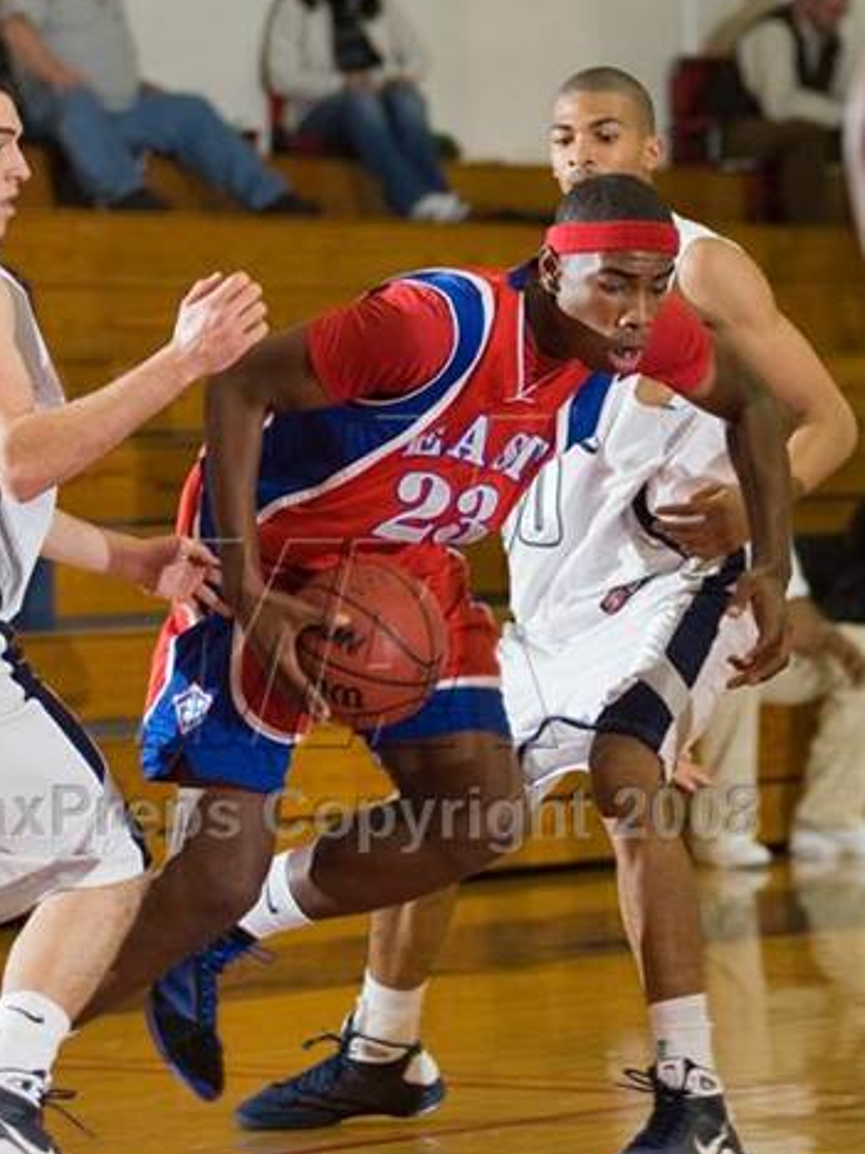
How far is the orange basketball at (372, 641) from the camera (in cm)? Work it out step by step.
Opposite edges: (373, 551), (373, 731)
Actual size ≈ 28.6 cm
Size in pixels = 731 - 551 = 180 px
Focal length ≈ 6310 px
Distance = focal length * actual size / size in pixels = 6310 * 28.6 / 180 = 1002.6 cm
